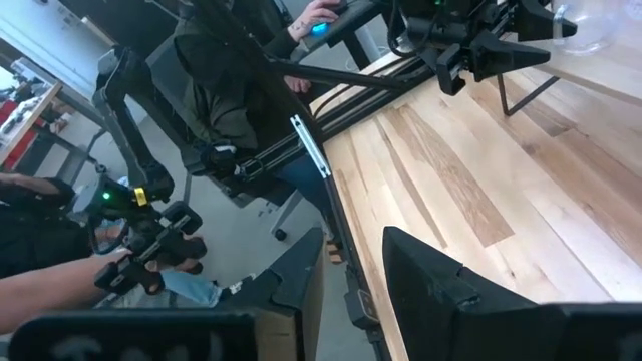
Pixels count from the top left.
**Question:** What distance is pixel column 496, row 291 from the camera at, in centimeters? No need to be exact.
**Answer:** Around 6 cm.

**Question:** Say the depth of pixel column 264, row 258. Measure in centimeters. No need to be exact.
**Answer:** Around 187 cm.

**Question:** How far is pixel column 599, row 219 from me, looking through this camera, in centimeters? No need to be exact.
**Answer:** Maybe 42 cm.

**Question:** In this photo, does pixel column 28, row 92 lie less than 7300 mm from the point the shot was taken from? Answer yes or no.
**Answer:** Yes.

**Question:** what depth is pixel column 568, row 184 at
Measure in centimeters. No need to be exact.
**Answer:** I'd estimate 46 cm.

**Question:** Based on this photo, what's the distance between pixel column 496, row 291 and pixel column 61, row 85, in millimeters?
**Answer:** About 4577 mm, straight-line.

